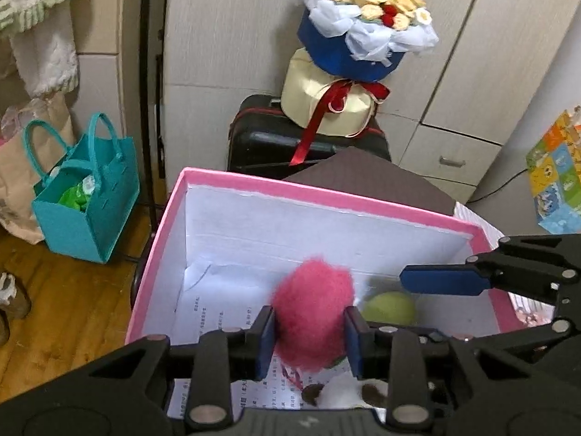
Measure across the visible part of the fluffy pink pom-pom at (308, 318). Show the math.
Actual span: about 5.0 cm
Edge pixels: (299, 369), (320, 258)
Apparent span = sqrt((320 - 299)^2 + (369 - 258)^2) = 113 px
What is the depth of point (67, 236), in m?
0.659
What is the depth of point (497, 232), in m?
0.483
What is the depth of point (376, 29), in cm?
45.2
